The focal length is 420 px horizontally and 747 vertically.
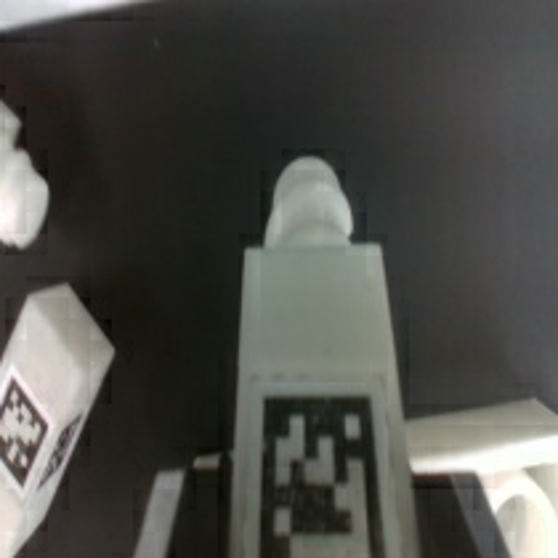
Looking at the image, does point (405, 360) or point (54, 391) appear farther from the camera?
point (405, 360)

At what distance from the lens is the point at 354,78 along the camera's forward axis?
7.70 inches

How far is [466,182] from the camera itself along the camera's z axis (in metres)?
0.195

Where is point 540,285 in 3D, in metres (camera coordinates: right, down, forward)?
(0.122, 0.002, 0.195)

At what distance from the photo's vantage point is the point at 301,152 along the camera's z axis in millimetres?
198

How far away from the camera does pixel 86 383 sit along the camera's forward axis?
183 mm

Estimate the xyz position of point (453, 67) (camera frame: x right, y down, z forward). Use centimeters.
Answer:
(8.1, -5.5, 19.3)

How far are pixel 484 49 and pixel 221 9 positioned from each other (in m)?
0.122

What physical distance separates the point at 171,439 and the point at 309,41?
4.98 inches

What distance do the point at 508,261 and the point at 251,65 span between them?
0.131 m

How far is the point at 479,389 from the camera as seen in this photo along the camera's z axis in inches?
7.80

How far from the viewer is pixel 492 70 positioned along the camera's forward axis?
19.2cm

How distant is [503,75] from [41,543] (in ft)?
0.841

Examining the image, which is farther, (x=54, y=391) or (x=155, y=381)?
(x=155, y=381)

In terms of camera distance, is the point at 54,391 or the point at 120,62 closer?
the point at 54,391

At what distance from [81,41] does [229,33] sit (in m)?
0.071

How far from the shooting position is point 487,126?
0.635 ft

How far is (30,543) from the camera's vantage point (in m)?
0.213

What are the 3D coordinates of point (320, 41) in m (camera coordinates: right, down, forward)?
(0.019, -0.063, 0.196)

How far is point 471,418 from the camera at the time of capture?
195 millimetres

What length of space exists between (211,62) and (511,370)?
0.536 feet
